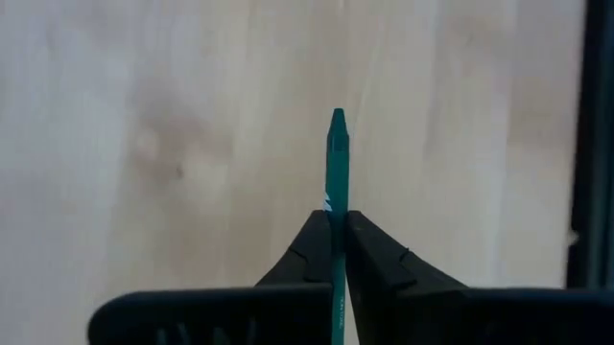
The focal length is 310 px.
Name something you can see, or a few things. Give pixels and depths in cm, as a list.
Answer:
- dark-green crayon (336, 154): 10.5 cm

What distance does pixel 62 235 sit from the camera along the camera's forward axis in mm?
128

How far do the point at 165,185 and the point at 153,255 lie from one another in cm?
3.1

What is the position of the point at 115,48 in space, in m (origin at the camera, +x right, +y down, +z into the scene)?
(-0.084, -0.056, 0.133)

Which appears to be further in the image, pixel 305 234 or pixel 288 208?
pixel 288 208

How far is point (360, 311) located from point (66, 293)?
0.124 m

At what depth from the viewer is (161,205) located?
135 millimetres

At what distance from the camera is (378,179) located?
15.4cm

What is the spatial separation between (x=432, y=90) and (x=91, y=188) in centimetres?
16.6

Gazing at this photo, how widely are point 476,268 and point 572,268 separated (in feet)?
0.202

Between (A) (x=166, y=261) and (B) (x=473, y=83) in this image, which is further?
(B) (x=473, y=83)

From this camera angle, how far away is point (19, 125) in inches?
4.97

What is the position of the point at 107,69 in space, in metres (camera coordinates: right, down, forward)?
(-0.087, -0.046, 0.133)

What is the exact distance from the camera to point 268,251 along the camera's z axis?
14.3 cm

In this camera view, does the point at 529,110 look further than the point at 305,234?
Yes

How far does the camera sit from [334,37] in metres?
0.151

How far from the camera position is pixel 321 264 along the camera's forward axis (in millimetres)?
68

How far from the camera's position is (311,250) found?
0.247ft
